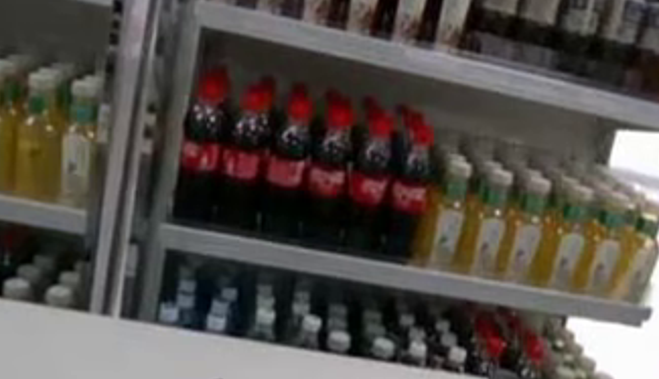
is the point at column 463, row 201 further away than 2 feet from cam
yes

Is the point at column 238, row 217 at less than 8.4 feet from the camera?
yes

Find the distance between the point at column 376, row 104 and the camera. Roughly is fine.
approx. 4 feet

